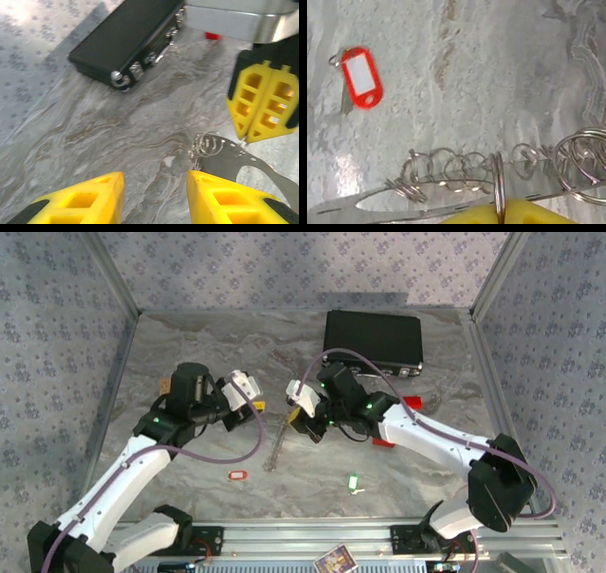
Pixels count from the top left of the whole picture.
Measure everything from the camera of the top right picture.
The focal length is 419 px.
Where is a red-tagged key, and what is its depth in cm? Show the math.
Pixel: (359, 77)
Edges: (344, 83), (377, 72)
Apparent size = √((377 - 344)² + (83 - 72)²) = 35 px
True size ≈ 2.4 cm
Depth = focal length · true size / apparent size = 419 · 2.4 / 35 = 28.7 cm
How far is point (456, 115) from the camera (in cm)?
27.8
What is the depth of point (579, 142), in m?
0.26
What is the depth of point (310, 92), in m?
0.30
